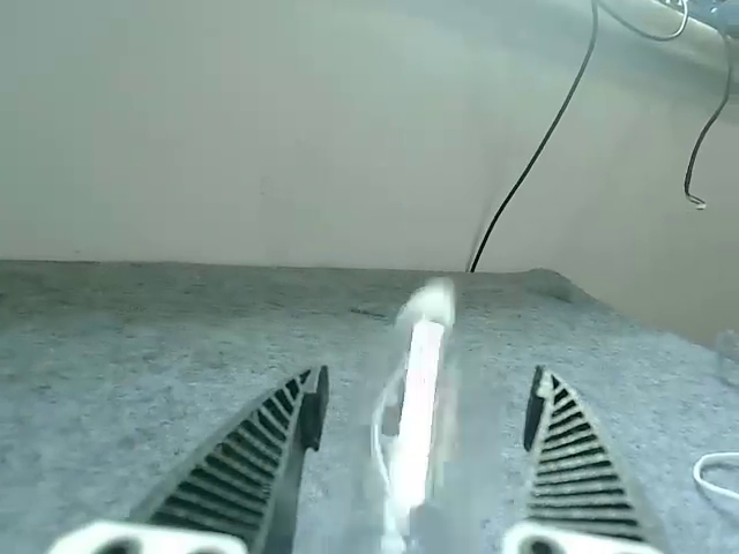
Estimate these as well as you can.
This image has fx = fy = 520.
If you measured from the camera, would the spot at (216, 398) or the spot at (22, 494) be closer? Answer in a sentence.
From the camera's viewpoint, the closer of the spot at (216, 398) and the spot at (22, 494) is the spot at (22, 494).
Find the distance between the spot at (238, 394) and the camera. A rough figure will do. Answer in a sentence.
The depth of the spot at (238, 394) is 9 inches.
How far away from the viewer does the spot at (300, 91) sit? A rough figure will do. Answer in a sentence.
The distance between the lens and the spot at (300, 91) is 15 inches.
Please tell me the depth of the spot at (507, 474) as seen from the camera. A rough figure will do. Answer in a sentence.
The camera's distance to the spot at (507, 474) comes out to 8 inches.
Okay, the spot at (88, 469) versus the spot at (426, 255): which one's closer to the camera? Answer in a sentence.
Of the spot at (88, 469) and the spot at (426, 255), the camera is closer to the spot at (88, 469).
